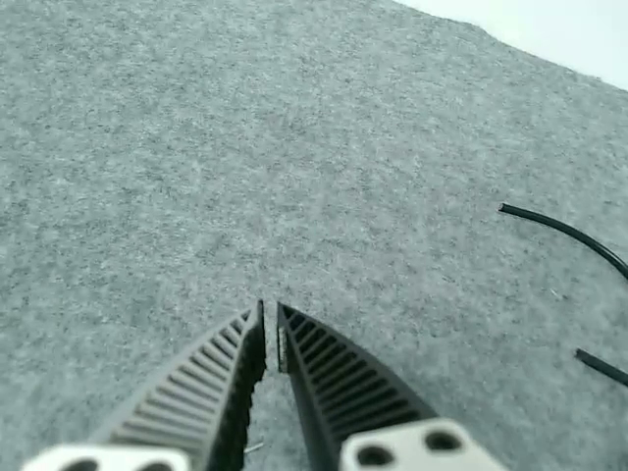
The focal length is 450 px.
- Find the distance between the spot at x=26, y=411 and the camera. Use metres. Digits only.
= 0.156
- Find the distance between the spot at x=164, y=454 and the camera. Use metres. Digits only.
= 0.071
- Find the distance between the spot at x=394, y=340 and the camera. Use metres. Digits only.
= 0.192
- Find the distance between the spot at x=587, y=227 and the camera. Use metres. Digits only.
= 0.226
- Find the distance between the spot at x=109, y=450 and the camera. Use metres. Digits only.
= 0.072
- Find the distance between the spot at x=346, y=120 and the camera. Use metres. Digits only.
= 0.244
